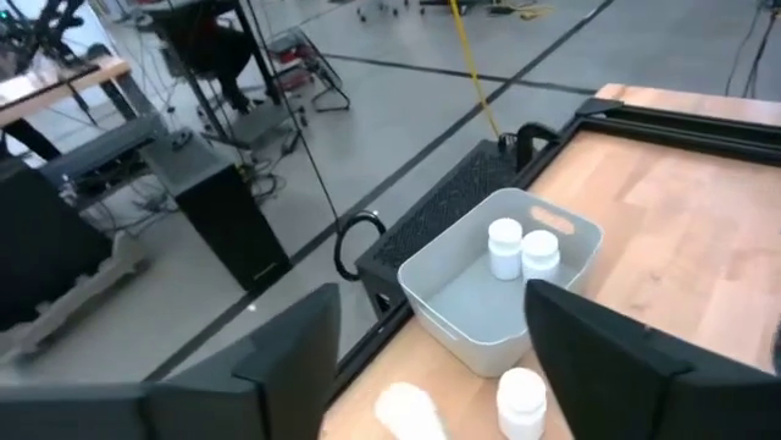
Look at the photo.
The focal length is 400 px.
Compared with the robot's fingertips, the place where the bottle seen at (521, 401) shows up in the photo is lower.
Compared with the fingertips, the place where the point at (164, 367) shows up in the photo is lower.
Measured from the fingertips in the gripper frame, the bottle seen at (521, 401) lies 91 mm right, 184 mm down and 150 mm forward.
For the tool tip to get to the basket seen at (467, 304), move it 77 mm right, 196 mm down and 315 mm forward.
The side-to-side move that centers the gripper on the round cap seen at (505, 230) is 116 mm right.
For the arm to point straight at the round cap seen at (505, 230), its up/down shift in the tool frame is 104 mm down.
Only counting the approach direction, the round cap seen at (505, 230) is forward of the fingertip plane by 322 mm.
